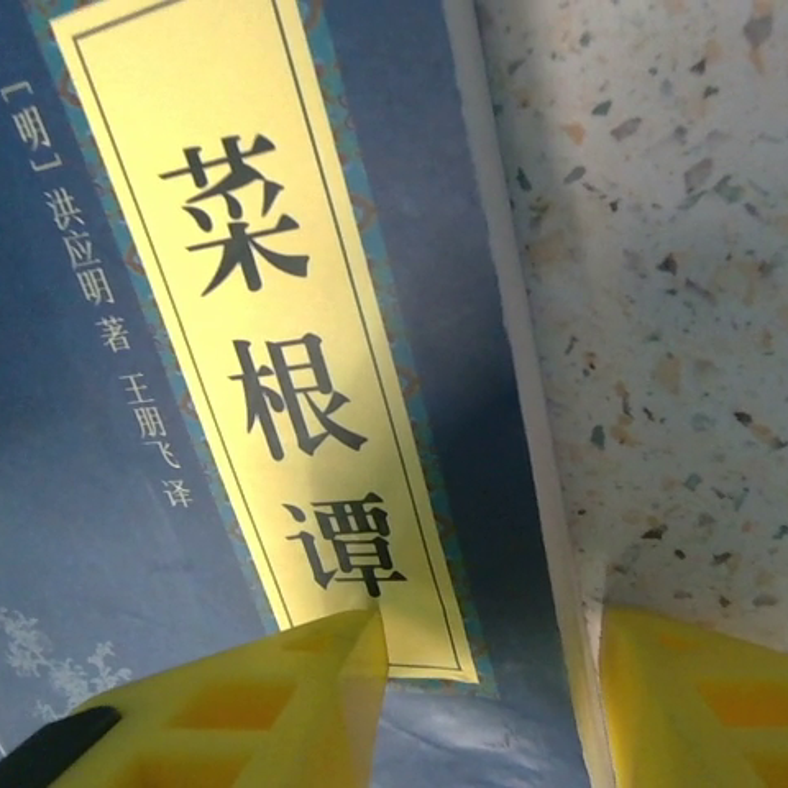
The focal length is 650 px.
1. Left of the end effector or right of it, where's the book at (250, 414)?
Left, judging by the image.
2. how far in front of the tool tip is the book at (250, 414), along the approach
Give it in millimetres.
About 7 mm.
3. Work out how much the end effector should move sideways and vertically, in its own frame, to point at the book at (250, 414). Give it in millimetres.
Move the gripper 32 mm to the left and 33 mm up.
